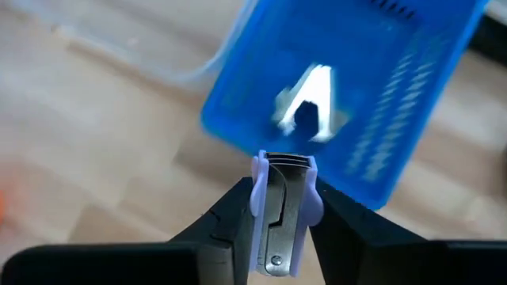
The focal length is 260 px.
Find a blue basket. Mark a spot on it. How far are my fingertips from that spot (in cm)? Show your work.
Where the fingertips would meet: at (283, 186), depth: about 10.9 cm
Blue basket: at (391, 43), depth: about 19.5 cm
Ahead = object depth - fingertip depth = 19.5 - 10.9 = 8.6 cm
Right of the fingertips: about 9.2 cm
Down from the fingertips: about -9.5 cm
Straight-line distance = sqrt(ahead^2 + right^2 + down^2) = sqrt(8.6^2 + 9.2^2 + (-9.5)^2) = 15.8 cm
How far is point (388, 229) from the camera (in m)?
0.065
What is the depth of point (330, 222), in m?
0.076
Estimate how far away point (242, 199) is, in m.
0.082
